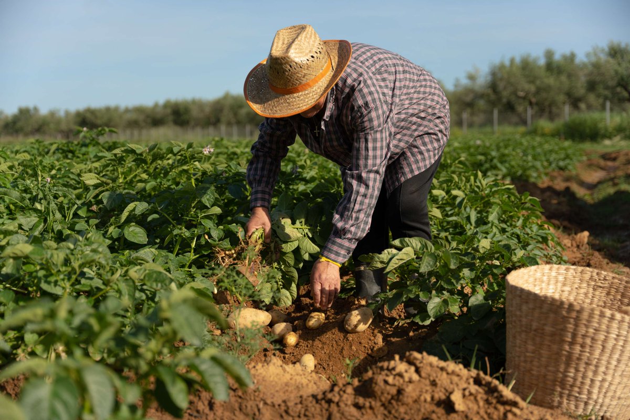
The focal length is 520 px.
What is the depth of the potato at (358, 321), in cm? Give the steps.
Edge pixels: (344, 320), (372, 320)
Actual size ≈ 12.6 cm
Size in pixels = 372 − 344 = 28 px
Distance from the camera = focal length × actual size / size in pixels = 520 × 12.6 / 28 = 234.0 cm
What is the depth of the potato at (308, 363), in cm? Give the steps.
Edge pixels: (308, 353), (308, 371)
Actual size ≈ 7.8 cm
Size in pixels = 371 − 353 = 18 px
Distance from the camera = focal length × actual size / size in pixels = 520 × 7.8 / 18 = 225.3 cm
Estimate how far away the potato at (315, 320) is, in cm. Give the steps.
Edge pixels: (305, 321), (324, 321)
Actual size ≈ 9.1 cm
Size in pixels = 324 − 305 = 19 px
Distance from the camera = focal length × actual size / size in pixels = 520 × 9.1 / 19 = 249.1 cm
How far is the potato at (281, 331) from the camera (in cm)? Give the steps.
Edge pixels: (271, 330), (292, 330)
Actual size ≈ 10.0 cm
Size in pixels = 292 − 271 = 21 px
Distance from the camera = focal length × actual size / size in pixels = 520 × 10.0 / 21 = 247.6 cm
